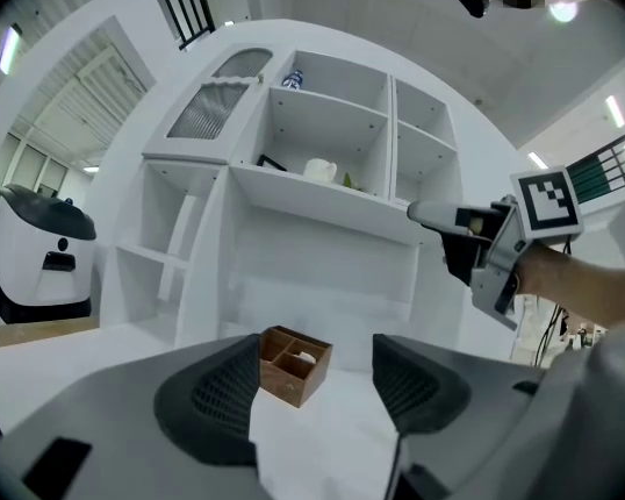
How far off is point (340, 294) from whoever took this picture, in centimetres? 62.9 centimetres
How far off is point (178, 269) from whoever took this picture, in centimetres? 61.0 centimetres
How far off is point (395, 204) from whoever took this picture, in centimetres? 41.0 centimetres
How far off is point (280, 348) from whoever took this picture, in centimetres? 46.6 centimetres
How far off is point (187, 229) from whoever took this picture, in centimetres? 63.4 centimetres
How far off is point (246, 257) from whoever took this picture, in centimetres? 63.2 centimetres
